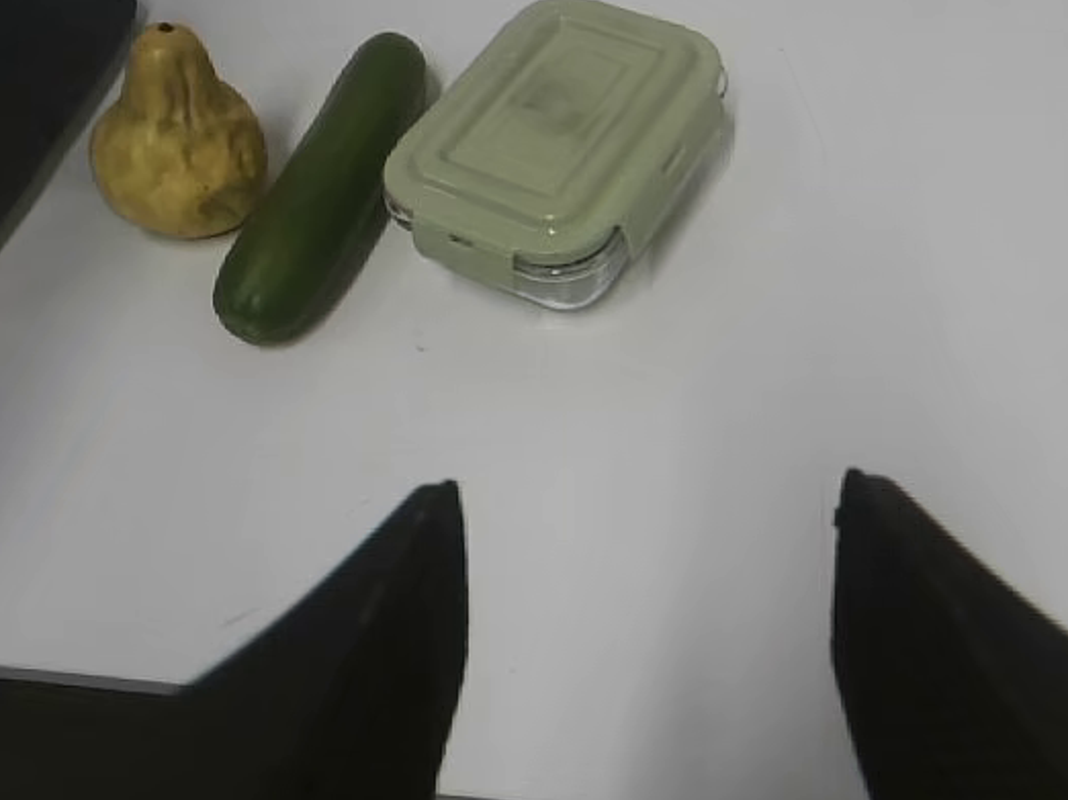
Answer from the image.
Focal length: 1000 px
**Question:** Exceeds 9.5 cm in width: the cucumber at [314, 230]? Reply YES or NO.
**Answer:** NO.

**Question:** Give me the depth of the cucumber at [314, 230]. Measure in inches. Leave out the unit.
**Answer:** 16.2

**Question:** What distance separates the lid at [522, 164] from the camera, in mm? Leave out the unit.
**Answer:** 390

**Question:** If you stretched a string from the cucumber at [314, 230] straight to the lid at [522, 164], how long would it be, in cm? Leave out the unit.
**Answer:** 9.3

